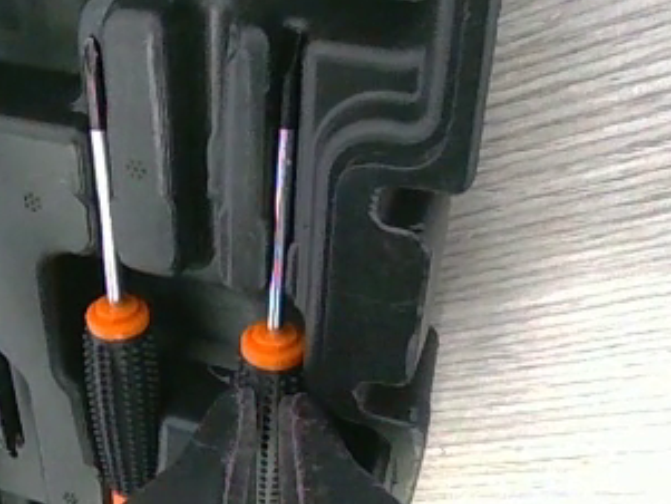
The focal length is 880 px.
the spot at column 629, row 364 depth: 14.8 cm
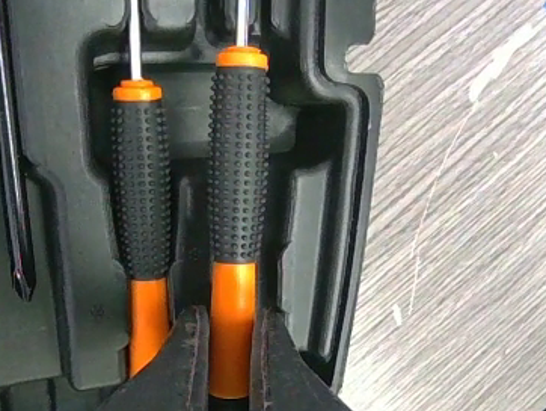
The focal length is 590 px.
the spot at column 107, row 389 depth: 15.5 cm
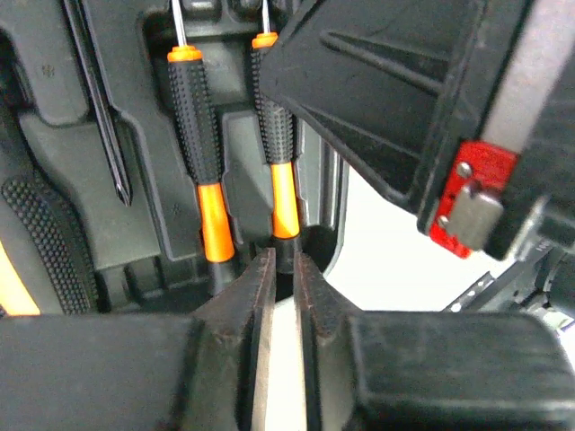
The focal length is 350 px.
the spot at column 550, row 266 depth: 26.3 cm
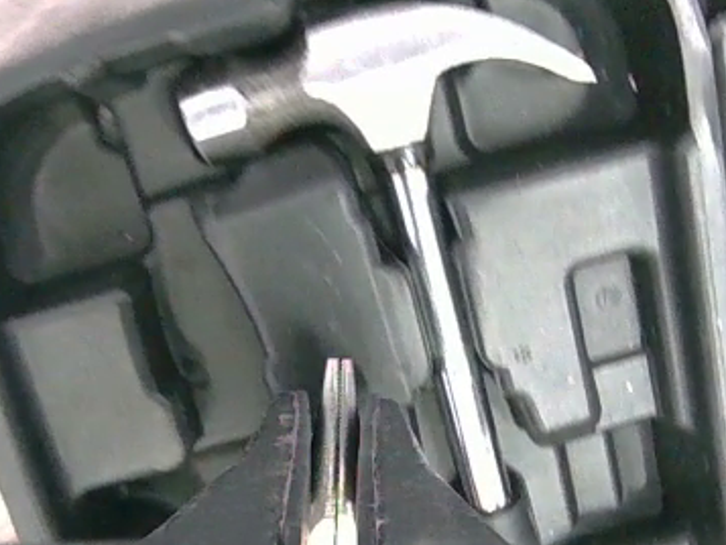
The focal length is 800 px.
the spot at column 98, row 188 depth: 16.8 cm
